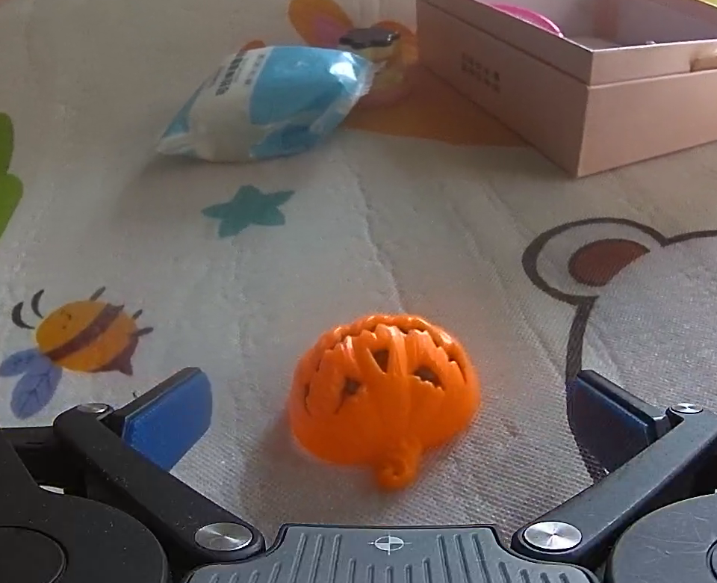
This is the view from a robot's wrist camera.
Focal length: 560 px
From where the picture was taken, the spot at x=149, y=445 is about 11 cm away.
The photo places the orange pumpkin toy located at x=386, y=395 at a depth of 15 cm.
The play mat located at x=461, y=208 and the orange pumpkin toy located at x=386, y=395 sit about 13 cm from each other.
Looking at the spot at x=187, y=379 and the play mat located at x=461, y=208, what sits nearer the lens is the spot at x=187, y=379.
A string stretched from the spot at x=187, y=379 to the spot at x=149, y=445 would measure 3 cm.
The vector from the spot at x=25, y=107 to the spot at x=381, y=126 has a length of 27 cm.
The spot at x=517, y=229 is at a depth of 24 cm.
From the viewpoint of this photo, the spot at x=381, y=126 is 33 cm away.
